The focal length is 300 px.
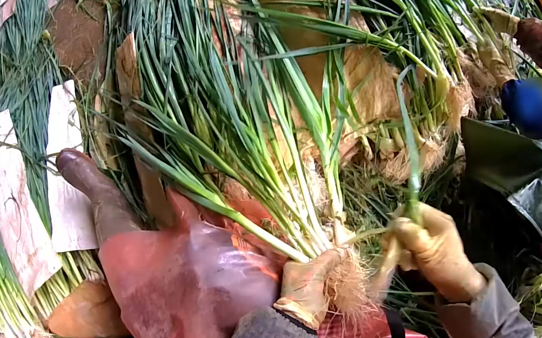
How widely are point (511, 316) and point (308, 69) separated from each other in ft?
1.99

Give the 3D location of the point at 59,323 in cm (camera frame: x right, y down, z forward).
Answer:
(-62.5, 42.0, 60.1)

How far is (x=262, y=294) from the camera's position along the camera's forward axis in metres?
0.37

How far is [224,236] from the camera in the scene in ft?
1.33

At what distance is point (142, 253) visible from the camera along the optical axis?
0.46 m

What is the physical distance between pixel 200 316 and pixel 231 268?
7.9cm

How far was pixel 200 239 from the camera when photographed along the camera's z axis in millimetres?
393

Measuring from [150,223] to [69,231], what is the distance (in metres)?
0.28

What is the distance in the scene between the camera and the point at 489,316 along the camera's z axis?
0.762ft

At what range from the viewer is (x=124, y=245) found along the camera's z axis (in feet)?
1.58

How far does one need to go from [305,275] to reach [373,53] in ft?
1.55

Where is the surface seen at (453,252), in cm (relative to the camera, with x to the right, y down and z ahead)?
(19.2, 8.6, 26.0)

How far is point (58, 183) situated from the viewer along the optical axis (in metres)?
0.70

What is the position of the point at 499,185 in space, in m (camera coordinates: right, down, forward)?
(0.410, 0.022, 0.418)

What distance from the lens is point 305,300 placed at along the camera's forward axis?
0.33 meters

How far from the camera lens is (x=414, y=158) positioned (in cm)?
31.2

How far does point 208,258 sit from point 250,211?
240 mm
